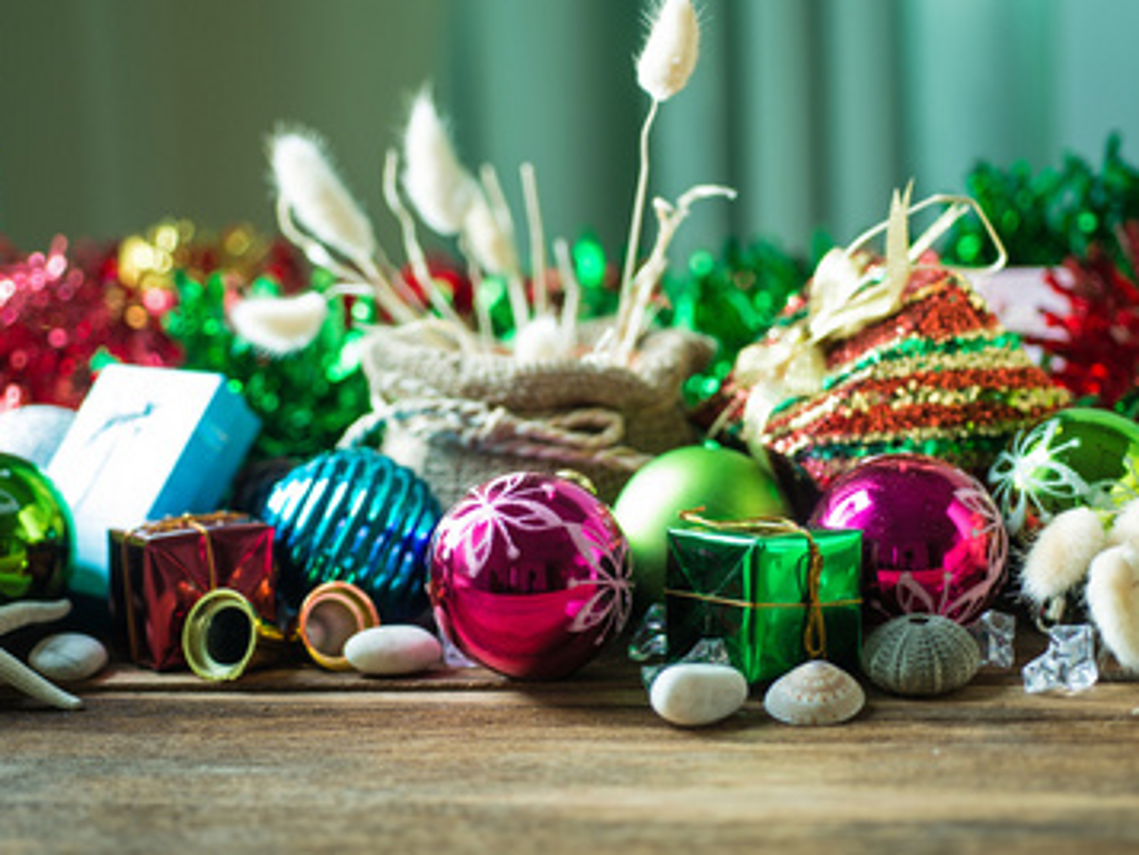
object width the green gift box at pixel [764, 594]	5.1 centimeters.
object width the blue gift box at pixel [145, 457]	5.3 centimeters.
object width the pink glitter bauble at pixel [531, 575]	5.5 centimeters.
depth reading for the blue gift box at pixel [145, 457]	63.5 centimeters.
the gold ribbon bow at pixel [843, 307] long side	10.0 centimeters.
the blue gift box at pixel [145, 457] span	8.2 centimeters.
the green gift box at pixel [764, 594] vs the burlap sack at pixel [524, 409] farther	The burlap sack.
